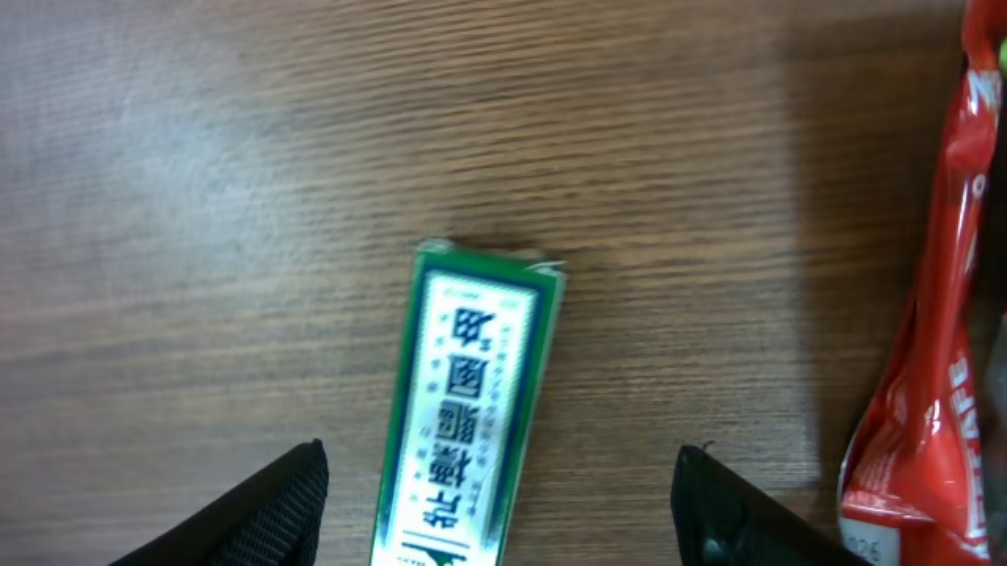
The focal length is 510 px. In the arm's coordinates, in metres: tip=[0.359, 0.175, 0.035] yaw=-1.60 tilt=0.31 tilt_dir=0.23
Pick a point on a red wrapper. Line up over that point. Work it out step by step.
Red wrapper: pixel (910, 477)
Where the gripper would land: (503, 435)
Gap right in the image ≈ 0.092 m
Gap up in the image ≈ -0.011 m
Image right, in the arm's axes = (cos(yaw), sin(yaw)) = (cos(-1.60), sin(-1.60)) = (-0.029, -1.000)
Image up, in the arm's axes = (-sin(yaw), cos(yaw)) = (1.000, -0.029)
Move = gap right * image right + gap up * image up = 0.092 * (-0.029, -1.000) + (-0.011) * (1.000, -0.029) = (-0.014, -0.092) m
Target = tip + move = (0.359, 0.175) + (-0.014, -0.092) = (0.345, 0.083) m
Length of the move = sqrt((-0.014)^2 + (-0.092)^2) = 0.093 m
Lined up before moving (within 0.02 m)? 0.093 >= 0.02, so no
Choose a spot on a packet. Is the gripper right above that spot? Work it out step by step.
Packet: pixel (483, 305)
Where the gripper would land: (503, 435)
Gap right in the image ≈ -0.005 m
Gap up in the image ≈ 0.029 m
Image right, in the arm's axes = (cos(yaw), sin(yaw)) = (cos(-1.60), sin(-1.60)) = (-0.029, -1.000)
Image up, in the arm's axes = (-sin(yaw), cos(yaw)) = (1.000, -0.029)
Move = gap right * image right + gap up * image up = -0.005 * (-0.029, -1.000) + 0.029 * (1.000, -0.029) = (0.029, 0.004) m
Target = tip + move = (0.359, 0.175) + (0.029, 0.004) = (0.388, 0.179) m
Length of the move = sqrt(0.029^2 + 0.004^2) = 0.029 m
Lined up (within 0.02 m)? 0.029 >= 0.02, so no
